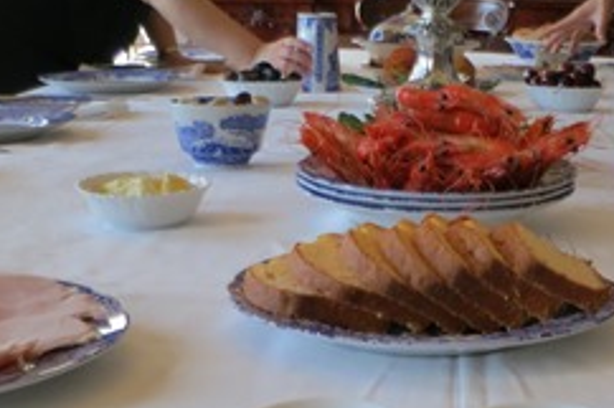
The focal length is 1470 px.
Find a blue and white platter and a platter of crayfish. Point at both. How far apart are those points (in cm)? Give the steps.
Blue and white platter: pixel (437, 343), depth ≈ 104.7 cm
Platter of crayfish: pixel (440, 153), depth ≈ 135.7 cm
Offset across the image ≈ 16.7 cm
Depth offset = 135.7 - 104.7 = 31.0 cm
Straight-line distance = √(offset across the image² + depth offset²) = √(16.7² + 31.0²) = 35.2 cm
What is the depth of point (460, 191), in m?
1.34
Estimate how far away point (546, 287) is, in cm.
108.8
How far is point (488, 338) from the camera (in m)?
1.06
